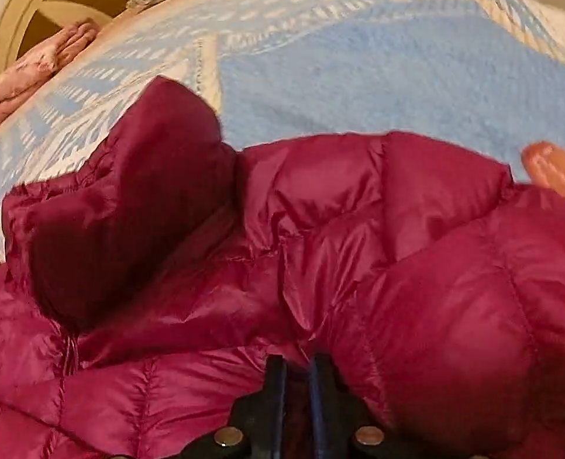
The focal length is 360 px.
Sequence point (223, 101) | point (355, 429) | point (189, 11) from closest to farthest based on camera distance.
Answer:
point (355, 429) < point (223, 101) < point (189, 11)

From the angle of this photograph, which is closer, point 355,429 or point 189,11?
point 355,429

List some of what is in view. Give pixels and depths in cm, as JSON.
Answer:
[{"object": "jacket", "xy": [468, 309], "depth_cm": 8.0}, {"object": "bedspread", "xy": [409, 64], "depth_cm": 21.2}]

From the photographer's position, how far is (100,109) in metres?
0.385

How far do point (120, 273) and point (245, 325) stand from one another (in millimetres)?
56

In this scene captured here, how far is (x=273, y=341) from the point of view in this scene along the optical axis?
0.116 meters

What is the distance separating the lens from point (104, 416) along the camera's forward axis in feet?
0.365

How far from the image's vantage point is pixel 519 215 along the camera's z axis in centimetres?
9.4

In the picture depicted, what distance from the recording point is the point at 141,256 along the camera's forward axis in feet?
0.440

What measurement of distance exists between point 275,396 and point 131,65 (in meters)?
0.534

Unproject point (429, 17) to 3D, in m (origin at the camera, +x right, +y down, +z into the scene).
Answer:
(0.124, -0.190, 0.258)

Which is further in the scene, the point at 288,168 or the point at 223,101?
the point at 223,101

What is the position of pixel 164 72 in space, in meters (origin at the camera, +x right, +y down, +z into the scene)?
(-0.134, -0.182, 0.369)

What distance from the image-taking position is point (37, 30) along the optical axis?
1.158 metres

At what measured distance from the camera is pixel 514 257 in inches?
3.31

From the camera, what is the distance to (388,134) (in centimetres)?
12.9

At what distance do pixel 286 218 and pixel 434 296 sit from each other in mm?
64

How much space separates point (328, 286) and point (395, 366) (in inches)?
1.43
